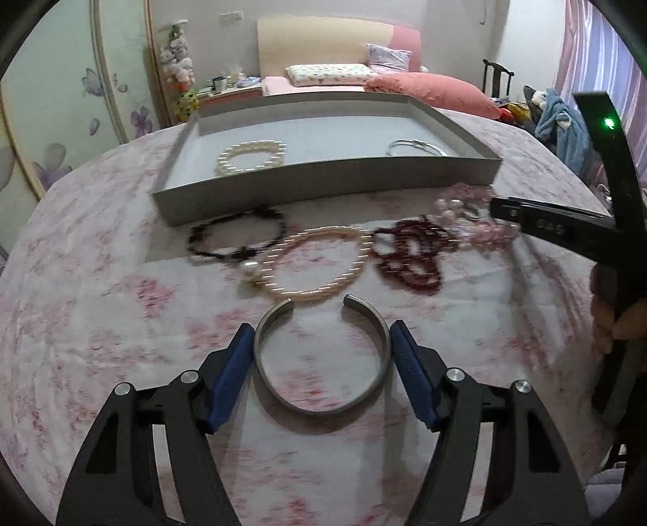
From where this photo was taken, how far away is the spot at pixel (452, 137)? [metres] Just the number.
0.257
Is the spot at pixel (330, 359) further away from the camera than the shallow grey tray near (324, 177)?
no
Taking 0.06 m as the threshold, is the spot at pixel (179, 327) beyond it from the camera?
yes
